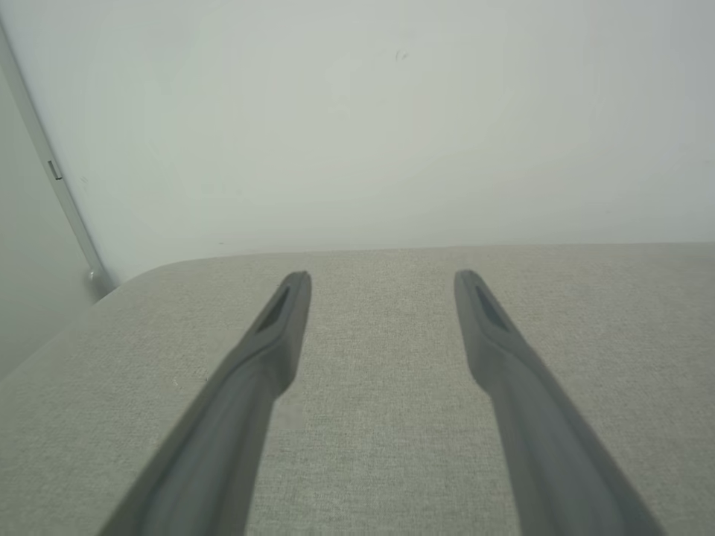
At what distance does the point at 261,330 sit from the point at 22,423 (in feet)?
1.10

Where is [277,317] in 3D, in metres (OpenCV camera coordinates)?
(-0.020, 0.012, 0.094)

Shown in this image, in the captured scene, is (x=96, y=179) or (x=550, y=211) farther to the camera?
(x=96, y=179)

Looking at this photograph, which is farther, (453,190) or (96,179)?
(96,179)

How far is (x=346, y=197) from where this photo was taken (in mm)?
694

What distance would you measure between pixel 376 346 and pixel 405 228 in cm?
42.1

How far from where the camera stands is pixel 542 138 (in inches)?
23.25

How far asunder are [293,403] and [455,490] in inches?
5.02

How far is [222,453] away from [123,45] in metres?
0.77

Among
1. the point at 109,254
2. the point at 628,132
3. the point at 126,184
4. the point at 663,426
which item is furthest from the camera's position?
the point at 109,254

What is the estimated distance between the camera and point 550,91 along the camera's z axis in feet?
1.82

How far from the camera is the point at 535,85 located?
55.4 centimetres

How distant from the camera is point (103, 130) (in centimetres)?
69.3

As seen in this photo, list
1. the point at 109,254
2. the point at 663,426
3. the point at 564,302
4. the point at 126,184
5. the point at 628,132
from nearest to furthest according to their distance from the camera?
the point at 663,426 → the point at 564,302 → the point at 628,132 → the point at 126,184 → the point at 109,254

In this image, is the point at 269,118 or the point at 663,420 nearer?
the point at 663,420

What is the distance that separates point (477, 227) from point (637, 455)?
1.709 feet

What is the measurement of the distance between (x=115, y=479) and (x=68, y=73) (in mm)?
709

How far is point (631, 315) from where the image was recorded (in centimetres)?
31.3

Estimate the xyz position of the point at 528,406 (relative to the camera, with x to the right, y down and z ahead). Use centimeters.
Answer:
(3.1, 2.5, 6.3)

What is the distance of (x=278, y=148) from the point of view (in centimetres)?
66.7

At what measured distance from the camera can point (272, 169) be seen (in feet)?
2.25

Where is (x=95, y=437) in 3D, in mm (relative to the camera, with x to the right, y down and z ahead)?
(-186, 121, 277)

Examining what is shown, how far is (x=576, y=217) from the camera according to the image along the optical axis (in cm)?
64.8
